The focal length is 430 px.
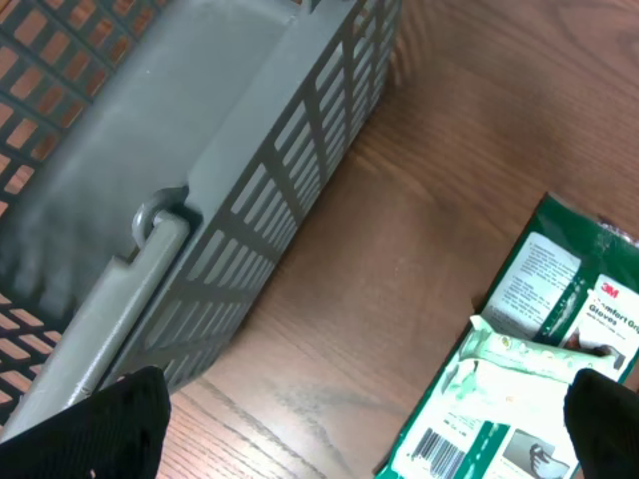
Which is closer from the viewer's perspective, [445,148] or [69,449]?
[69,449]

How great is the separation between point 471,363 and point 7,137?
1.364 ft

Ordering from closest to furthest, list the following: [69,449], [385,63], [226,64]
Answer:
[69,449] < [385,63] < [226,64]

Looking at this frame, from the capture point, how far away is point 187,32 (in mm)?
445

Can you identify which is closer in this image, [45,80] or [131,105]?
[45,80]

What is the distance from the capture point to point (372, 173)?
1.368ft

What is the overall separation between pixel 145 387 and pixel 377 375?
31.1 cm

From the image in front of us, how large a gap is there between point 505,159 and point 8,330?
0.445 meters

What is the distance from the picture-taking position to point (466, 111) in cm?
41.8

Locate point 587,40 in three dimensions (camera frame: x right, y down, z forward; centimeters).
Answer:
(27.7, -20.6, 41.8)

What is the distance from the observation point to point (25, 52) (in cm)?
33.9

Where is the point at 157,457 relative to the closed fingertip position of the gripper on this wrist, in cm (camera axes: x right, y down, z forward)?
(-4.5, 1.5, 0.5)

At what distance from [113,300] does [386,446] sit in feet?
0.994

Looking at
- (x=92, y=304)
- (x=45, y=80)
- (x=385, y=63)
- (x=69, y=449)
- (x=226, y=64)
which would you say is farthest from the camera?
(x=226, y=64)

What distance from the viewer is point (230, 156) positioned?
0.144 metres

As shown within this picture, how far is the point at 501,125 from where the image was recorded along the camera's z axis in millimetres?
411

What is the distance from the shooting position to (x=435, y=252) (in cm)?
39.4

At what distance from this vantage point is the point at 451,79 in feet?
1.400

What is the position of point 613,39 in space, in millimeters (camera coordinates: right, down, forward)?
(303, -208, 415)

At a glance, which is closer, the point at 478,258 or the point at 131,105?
the point at 478,258

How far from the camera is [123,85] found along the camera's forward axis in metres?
0.437

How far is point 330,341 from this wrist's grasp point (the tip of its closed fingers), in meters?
0.301

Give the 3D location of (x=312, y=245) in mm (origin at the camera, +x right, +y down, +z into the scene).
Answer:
(-6, 6, 410)

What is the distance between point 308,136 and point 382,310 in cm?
20.5

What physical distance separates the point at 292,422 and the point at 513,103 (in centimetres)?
36.9

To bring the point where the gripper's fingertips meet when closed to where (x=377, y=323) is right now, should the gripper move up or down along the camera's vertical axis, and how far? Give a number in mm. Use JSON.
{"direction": "down", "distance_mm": 43}

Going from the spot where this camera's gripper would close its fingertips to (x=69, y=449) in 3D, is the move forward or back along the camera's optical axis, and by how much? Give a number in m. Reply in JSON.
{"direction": "back", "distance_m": 0.023}
